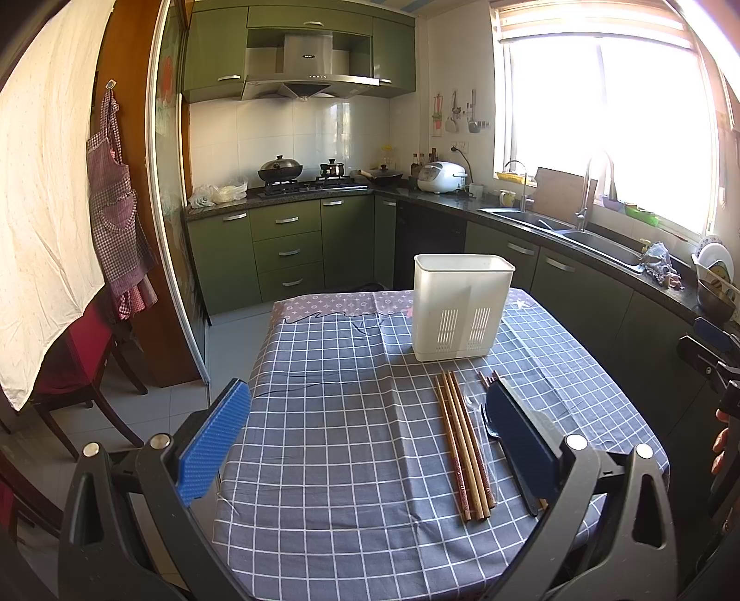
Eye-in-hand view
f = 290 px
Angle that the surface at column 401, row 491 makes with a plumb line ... 90 deg
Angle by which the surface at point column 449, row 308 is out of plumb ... 3 deg
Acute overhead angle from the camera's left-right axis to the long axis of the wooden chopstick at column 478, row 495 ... 89 deg
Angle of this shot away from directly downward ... 62 deg
